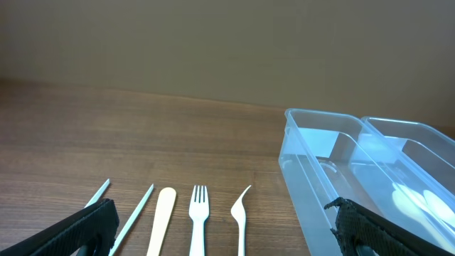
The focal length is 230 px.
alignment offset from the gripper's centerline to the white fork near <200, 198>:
3.9cm left, 15.5cm down.
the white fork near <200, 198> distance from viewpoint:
32.1cm.
